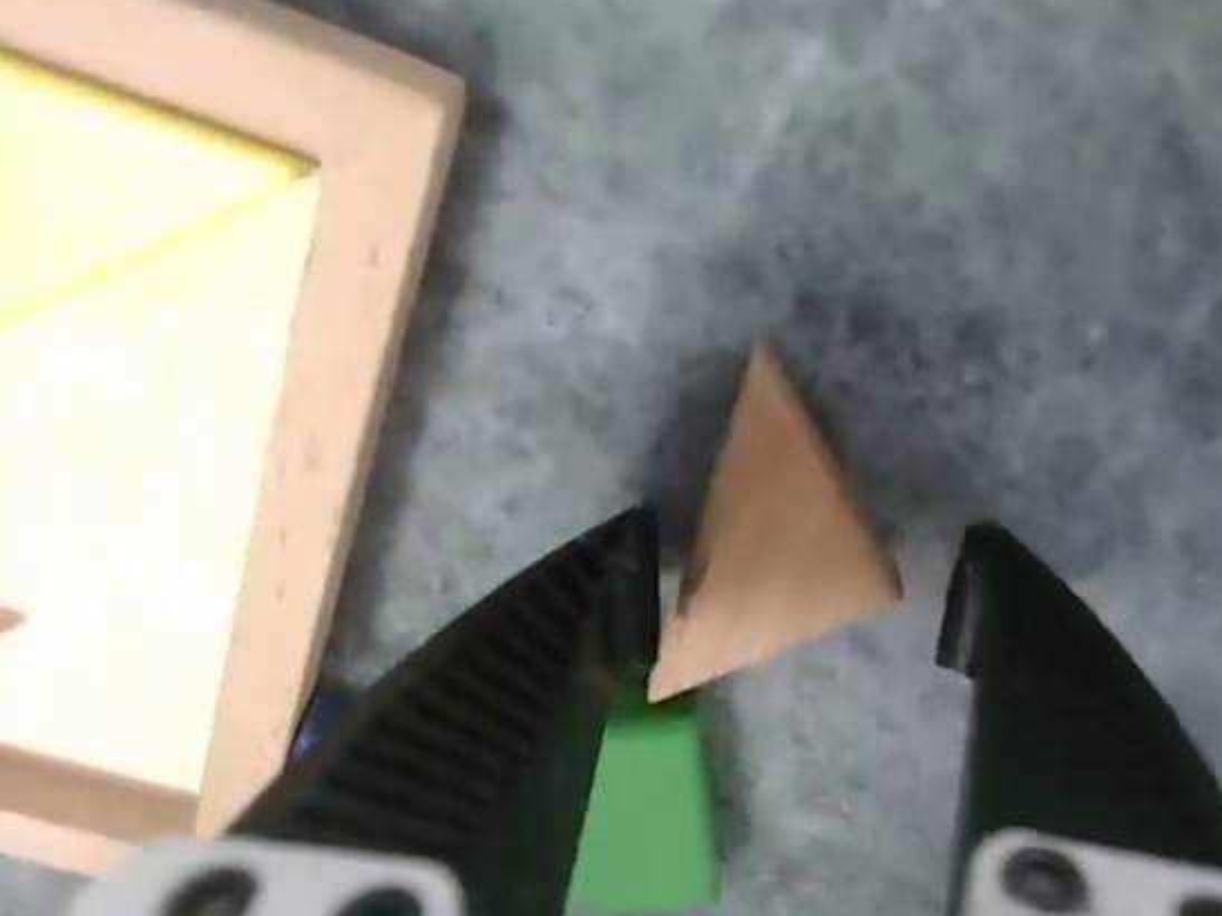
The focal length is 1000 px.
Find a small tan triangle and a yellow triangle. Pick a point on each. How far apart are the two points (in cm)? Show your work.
Small tan triangle: pixel (787, 566), depth ≈ 11.2 cm
Yellow triangle: pixel (106, 170), depth ≈ 9.5 cm
Difference in the image plane ≈ 7.7 cm
Depth difference = 11.2 - 9.5 = 1.7 cm
Total distance = sqrt(difference in the image plane^2 + depth difference^2) = sqrt(7.7^2 + 1.7^2) = 7.9 cm
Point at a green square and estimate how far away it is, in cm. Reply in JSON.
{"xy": [648, 856], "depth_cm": 13.8}
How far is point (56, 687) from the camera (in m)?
0.13
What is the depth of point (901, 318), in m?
0.11
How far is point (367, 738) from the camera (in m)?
0.09
